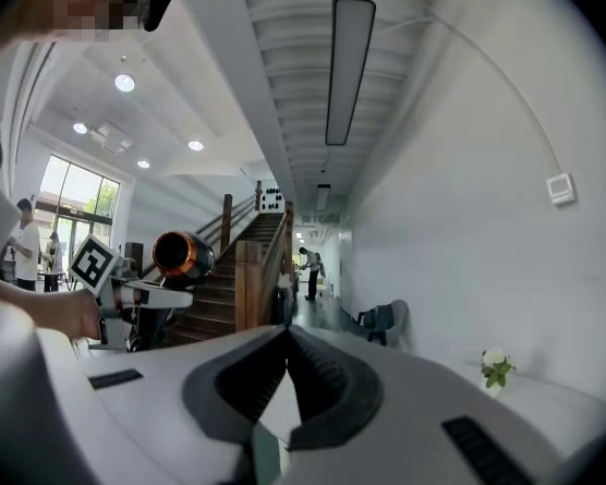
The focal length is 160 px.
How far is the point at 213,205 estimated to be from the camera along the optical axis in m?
3.006

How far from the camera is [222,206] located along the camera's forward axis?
3.375 meters

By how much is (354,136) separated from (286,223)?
5.916 ft

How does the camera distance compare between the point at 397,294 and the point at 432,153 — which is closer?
the point at 432,153

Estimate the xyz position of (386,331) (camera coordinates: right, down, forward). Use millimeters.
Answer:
(620, 652, 1062)

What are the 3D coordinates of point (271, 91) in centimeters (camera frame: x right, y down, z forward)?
(-25.0, -133.8, 112.6)

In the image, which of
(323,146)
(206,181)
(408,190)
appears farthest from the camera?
(206,181)

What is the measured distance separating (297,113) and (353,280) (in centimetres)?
273.5

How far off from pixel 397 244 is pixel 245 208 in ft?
13.249

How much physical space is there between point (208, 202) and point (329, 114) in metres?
2.709

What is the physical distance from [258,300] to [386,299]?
4.369 ft

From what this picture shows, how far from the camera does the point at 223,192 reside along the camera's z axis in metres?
3.424

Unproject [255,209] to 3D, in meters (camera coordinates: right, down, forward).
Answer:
(-1.619, -1.129, 5.421)

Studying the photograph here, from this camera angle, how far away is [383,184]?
172.8cm

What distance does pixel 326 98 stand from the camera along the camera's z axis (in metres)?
1.242

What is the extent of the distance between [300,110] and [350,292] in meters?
3.047

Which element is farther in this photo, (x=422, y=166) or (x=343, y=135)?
(x=343, y=135)

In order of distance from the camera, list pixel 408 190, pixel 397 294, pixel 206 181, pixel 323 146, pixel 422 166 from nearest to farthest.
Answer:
pixel 422 166, pixel 408 190, pixel 397 294, pixel 323 146, pixel 206 181

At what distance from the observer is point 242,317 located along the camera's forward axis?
1.063 m

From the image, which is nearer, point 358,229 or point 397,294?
point 397,294

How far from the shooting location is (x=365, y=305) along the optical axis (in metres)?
2.233

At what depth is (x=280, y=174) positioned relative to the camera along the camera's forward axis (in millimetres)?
2306

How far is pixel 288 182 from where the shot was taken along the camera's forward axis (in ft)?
8.454
